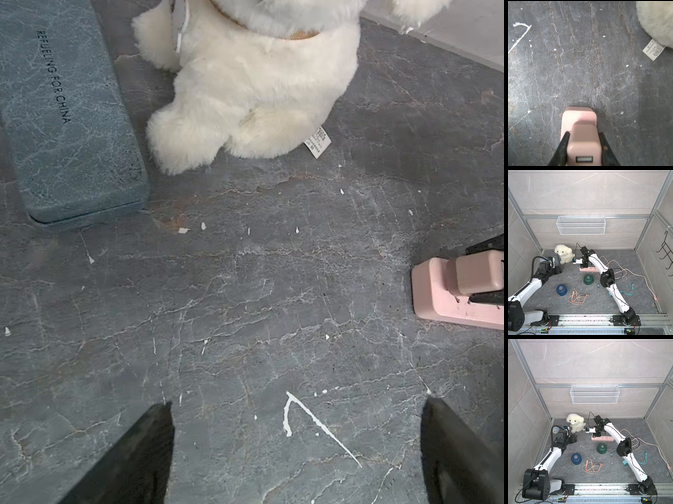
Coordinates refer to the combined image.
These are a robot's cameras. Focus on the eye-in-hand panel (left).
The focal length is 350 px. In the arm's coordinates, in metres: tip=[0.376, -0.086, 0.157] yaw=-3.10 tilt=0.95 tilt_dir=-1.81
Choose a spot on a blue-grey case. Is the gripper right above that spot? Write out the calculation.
Blue-grey case: at (57, 101)
Going straight down, the gripper lands at: (213, 409)
Error right in the picture ~ -0.115 m
Error up in the picture ~ 0.161 m
Picture right, in the arm's axes = (cos(yaw), sin(yaw)) = (cos(-3.10), sin(-3.10)) = (-0.999, -0.042)
Picture up, in the arm's axes = (-sin(yaw), cos(yaw)) = (0.042, -0.999)
Move = error right * picture right + error up * picture up = -0.115 * (-0.999, -0.042) + 0.161 * (0.042, -0.999) = (0.122, -0.156) m
Goal = tip + move = (0.376, -0.086) + (0.122, -0.156) = (0.498, -0.242) m
Length of the move = sqrt(0.122**2 + (-0.156)**2) = 0.198 m
Lined up (within 0.02 m)? 0.198 >= 0.02, so no
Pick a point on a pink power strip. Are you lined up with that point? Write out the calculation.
Pink power strip: at (436, 302)
Going straight down, the gripper lands at: (213, 409)
Error right in the picture ~ 0.161 m
Error up in the picture ~ 0.069 m
Picture right, in the arm's axes = (cos(yaw), sin(yaw)) = (cos(-3.10), sin(-3.10)) = (-0.999, -0.042)
Picture up, in the arm's axes = (-sin(yaw), cos(yaw)) = (0.042, -0.999)
Move = error right * picture right + error up * picture up = 0.161 * (-0.999, -0.042) + 0.069 * (0.042, -0.999) = (-0.158, -0.076) m
Goal = tip + move = (0.376, -0.086) + (-0.158, -0.076) = (0.218, -0.162) m
Length of the move = sqrt((-0.158)**2 + (-0.076)**2) = 0.175 m
Lined up (within 0.02 m)? 0.175 >= 0.02, so no
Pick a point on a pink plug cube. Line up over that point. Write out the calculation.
Pink plug cube: at (482, 273)
Going straight down, the gripper lands at: (213, 409)
Error right in the picture ~ 0.173 m
Error up in the picture ~ 0.082 m
Picture right, in the arm's axes = (cos(yaw), sin(yaw)) = (cos(-3.10), sin(-3.10)) = (-0.999, -0.042)
Picture up, in the arm's axes = (-sin(yaw), cos(yaw)) = (0.042, -0.999)
Move = error right * picture right + error up * picture up = 0.173 * (-0.999, -0.042) + 0.082 * (0.042, -0.999) = (-0.169, -0.089) m
Goal = tip + move = (0.376, -0.086) + (-0.169, -0.089) = (0.207, -0.175) m
Length of the move = sqrt((-0.169)**2 + (-0.089)**2) = 0.191 m
Lined up before moving (within 0.02 m)? 0.191 >= 0.02, so no
